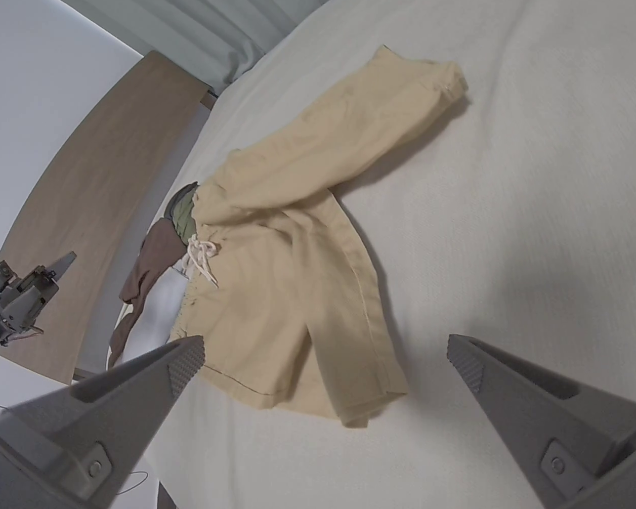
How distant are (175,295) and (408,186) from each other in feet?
1.461

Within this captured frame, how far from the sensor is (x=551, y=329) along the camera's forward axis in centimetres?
10.3

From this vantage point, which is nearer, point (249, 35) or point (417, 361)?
point (417, 361)

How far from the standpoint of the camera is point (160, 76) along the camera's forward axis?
1.009 meters

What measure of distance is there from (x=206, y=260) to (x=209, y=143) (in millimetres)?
614

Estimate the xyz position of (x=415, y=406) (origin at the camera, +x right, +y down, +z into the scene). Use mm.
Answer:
(55, 90, 140)

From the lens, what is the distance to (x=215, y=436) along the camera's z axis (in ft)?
0.829

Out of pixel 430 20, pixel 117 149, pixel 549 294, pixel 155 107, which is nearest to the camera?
pixel 549 294

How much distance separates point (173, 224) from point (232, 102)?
24.21 inches

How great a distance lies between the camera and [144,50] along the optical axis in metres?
0.955

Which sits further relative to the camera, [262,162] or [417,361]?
[262,162]

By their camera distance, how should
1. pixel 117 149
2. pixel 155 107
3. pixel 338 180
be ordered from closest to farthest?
pixel 338 180 → pixel 117 149 → pixel 155 107

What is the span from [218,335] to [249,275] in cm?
7.9

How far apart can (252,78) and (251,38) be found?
0.312 m

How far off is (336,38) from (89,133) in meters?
1.033

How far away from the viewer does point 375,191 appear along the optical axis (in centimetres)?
21.9

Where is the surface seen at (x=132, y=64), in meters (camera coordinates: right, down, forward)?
(-0.998, -0.949, 0.971)

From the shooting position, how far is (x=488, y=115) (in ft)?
0.515

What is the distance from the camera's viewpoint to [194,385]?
31.6 centimetres

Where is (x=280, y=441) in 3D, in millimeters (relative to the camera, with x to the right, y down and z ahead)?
(-31, 155, 197)

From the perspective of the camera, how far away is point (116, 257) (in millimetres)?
854

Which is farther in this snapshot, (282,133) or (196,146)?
(196,146)

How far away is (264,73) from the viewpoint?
0.785m
